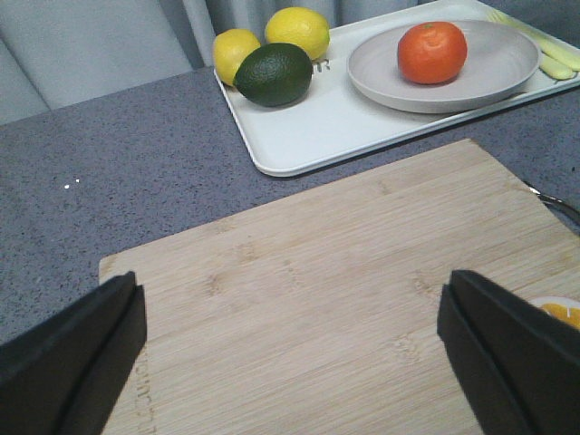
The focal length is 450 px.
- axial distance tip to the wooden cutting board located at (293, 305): 6.0 inches
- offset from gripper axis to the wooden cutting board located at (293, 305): right 0.2 inches, down 3.8 inches
